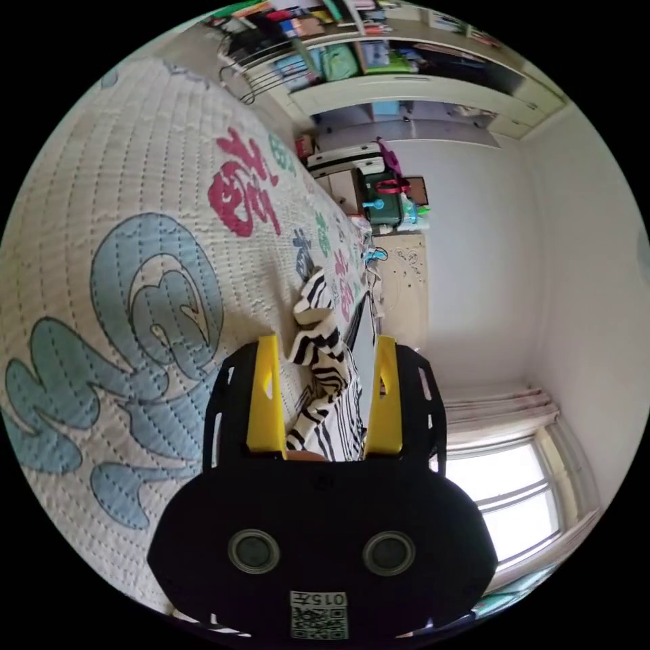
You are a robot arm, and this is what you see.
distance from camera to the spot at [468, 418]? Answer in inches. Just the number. 67.8
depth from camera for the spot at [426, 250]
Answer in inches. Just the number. 70.0
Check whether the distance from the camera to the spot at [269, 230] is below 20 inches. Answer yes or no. Yes.
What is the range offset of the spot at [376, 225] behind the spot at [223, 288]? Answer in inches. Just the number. 60.6
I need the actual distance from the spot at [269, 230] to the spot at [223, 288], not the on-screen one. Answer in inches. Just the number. 3.9
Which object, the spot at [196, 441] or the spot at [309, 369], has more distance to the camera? spot at [309, 369]
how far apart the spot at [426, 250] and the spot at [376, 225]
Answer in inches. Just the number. 24.3
